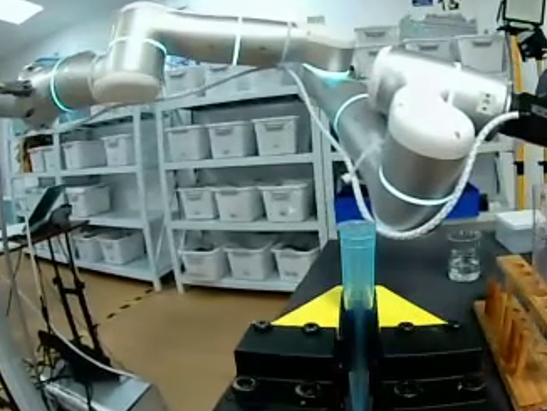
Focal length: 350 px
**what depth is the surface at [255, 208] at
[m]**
2.3 meters

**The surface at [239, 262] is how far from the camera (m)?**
2.4 meters

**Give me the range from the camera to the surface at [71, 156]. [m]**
2.9 meters

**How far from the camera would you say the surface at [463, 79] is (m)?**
0.4 meters

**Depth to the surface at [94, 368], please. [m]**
1.0 meters

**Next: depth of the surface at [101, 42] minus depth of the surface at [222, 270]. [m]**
0.7 meters

